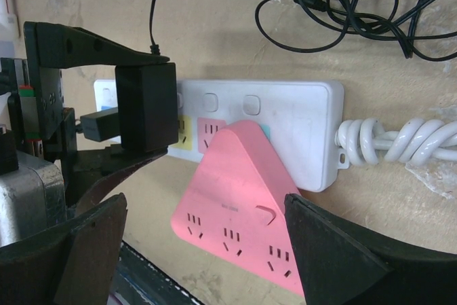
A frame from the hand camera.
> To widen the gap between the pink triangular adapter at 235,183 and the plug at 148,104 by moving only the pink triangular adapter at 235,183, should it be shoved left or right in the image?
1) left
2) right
2
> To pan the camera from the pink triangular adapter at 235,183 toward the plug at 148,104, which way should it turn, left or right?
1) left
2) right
1
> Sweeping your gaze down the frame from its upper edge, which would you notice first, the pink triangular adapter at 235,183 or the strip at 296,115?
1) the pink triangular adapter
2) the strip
2
